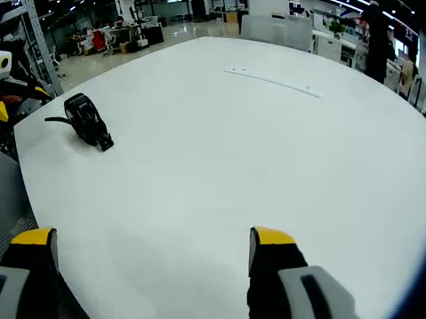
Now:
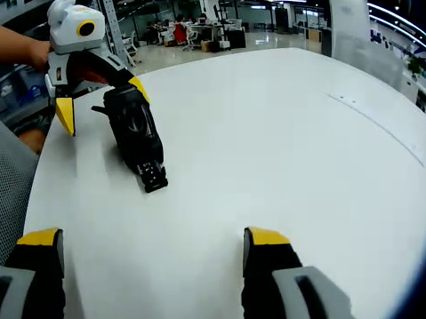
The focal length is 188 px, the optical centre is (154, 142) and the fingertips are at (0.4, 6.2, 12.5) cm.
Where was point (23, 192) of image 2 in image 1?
[18, 191]
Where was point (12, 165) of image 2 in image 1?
[3, 171]
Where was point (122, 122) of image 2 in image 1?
[80, 114]
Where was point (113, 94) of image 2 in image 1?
[72, 99]
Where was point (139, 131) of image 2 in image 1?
[92, 118]
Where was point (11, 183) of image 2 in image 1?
[4, 187]
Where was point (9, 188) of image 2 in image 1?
[5, 192]
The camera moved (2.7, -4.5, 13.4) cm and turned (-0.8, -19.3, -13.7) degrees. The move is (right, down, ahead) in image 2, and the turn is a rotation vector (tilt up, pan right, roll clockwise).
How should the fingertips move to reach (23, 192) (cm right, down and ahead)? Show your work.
Match in image 1: (18, 191)
Lens distortion: too large to triangulate
Estimated depth ≈ 22.4 cm
Right of the camera ≈ -19.5 cm
Down from the camera ≈ 7.4 cm
Offset = (right, down, depth) - fingertips = (-19.5, 7.4, 22.4) - (0.4, 6.2, 12.5) = (-19.9, 1.2, 9.9) cm
Is that point where the fingertips would close? no
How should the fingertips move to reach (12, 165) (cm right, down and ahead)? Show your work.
Match in image 1: (3, 171)
Lens distortion: too large to triangulate
Estimated depth ≈ 22.6 cm
Right of the camera ≈ -21.8 cm
Down from the camera ≈ 3.5 cm
Offset = (right, down, depth) - fingertips = (-21.8, 3.5, 22.6) - (0.4, 6.2, 12.5) = (-22.2, -2.7, 10.1) cm
Is that point where the fingertips would close? no
